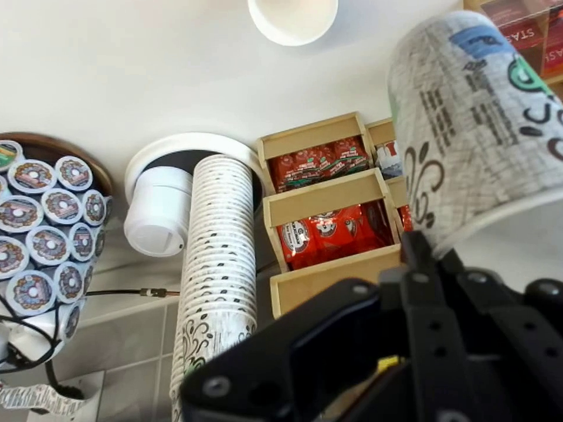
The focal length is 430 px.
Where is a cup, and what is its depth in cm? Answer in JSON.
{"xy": [526, 203], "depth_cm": 12.7}
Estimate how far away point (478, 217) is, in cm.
13.4
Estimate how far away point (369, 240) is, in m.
0.569
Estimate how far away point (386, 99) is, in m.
0.666
